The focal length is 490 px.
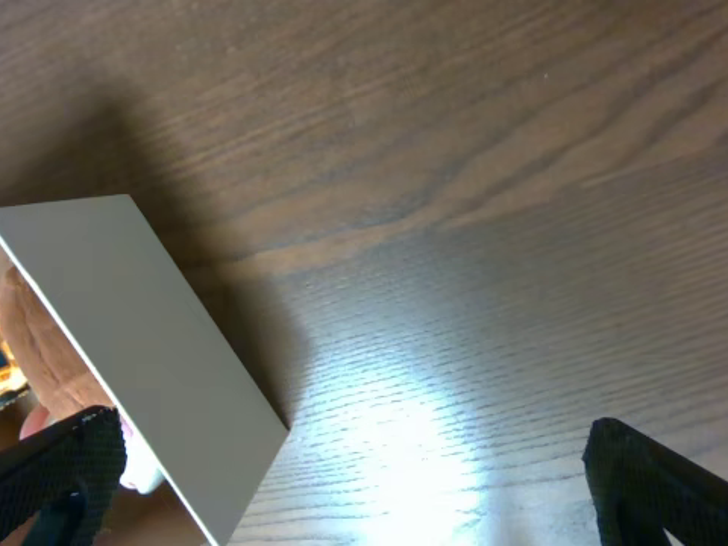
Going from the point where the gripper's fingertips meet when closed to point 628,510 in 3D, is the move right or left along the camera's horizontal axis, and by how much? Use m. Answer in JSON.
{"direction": "right", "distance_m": 0.049}

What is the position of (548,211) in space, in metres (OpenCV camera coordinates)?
(0.099, -0.033, 0.268)

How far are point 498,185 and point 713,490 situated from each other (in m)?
0.216

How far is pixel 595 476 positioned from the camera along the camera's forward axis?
0.095 m

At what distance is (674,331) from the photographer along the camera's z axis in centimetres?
27.0

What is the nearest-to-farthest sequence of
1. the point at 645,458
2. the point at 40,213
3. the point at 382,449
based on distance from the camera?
the point at 645,458
the point at 40,213
the point at 382,449

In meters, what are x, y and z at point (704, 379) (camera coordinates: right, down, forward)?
(0.187, 0.059, 0.273)

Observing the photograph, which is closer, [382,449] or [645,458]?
[645,458]

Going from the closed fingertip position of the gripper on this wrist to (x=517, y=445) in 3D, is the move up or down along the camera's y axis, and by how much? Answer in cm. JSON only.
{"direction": "down", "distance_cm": 6.9}

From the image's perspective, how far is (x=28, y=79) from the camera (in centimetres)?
29.8

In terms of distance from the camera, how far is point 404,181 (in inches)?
10.89

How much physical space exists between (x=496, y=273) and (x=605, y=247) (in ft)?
0.192

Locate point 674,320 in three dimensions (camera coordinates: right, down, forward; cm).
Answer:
(16.8, 2.6, 26.9)

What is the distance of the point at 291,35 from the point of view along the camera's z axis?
26.9cm

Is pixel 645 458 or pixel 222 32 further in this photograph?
pixel 222 32

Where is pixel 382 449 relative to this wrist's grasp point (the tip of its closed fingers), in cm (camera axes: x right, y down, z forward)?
(1.5, 7.8, 21.8)

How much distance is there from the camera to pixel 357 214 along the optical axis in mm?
285

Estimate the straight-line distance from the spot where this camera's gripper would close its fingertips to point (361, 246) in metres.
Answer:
0.199

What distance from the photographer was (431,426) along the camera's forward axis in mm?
304

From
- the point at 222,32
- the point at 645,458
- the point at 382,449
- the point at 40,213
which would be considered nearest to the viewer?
the point at 645,458

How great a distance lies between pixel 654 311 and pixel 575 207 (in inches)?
2.84

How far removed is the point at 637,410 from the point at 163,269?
0.289 meters

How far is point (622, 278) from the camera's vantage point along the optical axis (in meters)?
0.269

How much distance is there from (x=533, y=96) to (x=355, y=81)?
94 mm

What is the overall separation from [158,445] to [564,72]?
0.891 ft

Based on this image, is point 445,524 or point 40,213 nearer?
point 40,213

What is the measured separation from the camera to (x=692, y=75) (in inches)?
9.61
